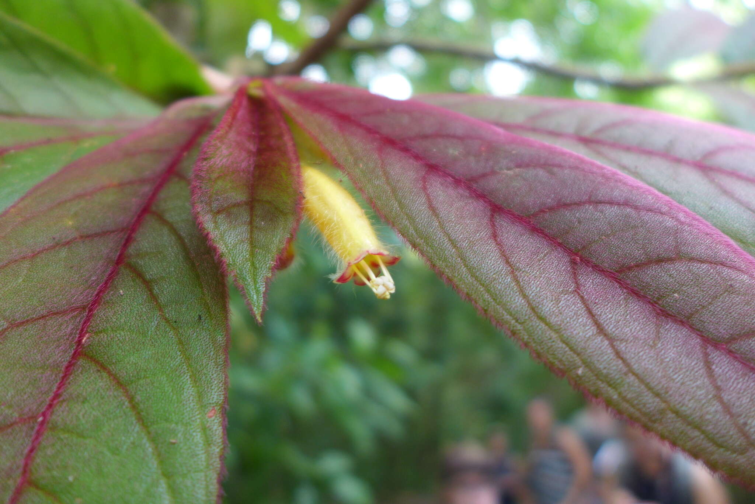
From pixel (x=129, y=153) to the hairy flower tube @ (x=348, y=233) it is 4.4 centimetres.
Looking through the camera, the hairy flower tube @ (x=348, y=233) is about 11.2 centimetres away.
Of the two, pixel (x=6, y=42) and pixel (x=42, y=250), the one nearest the camera is pixel (x=42, y=250).
The camera sees pixel (x=129, y=153) at a depth of 12.2 centimetres.
